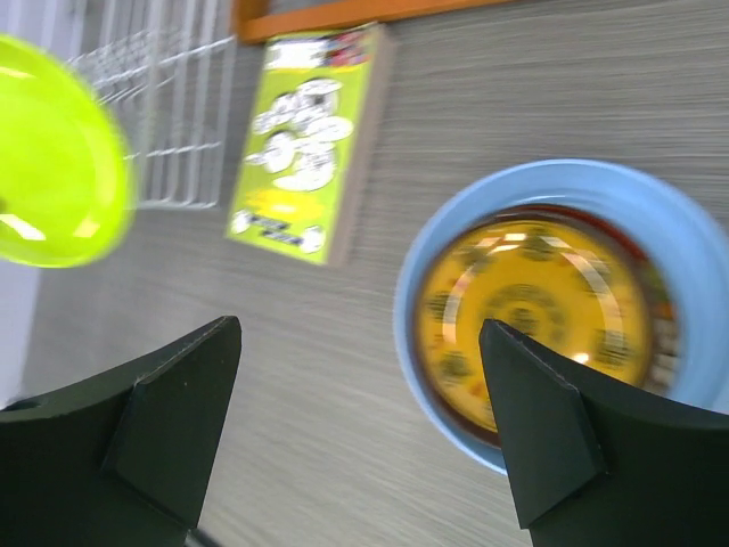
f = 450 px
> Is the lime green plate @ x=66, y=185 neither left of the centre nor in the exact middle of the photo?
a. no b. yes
a.
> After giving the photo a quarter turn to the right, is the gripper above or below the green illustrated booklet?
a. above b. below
b.
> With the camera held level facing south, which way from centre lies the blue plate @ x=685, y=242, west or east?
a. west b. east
a.
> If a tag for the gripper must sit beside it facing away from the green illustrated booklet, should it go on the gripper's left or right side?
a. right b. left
a.
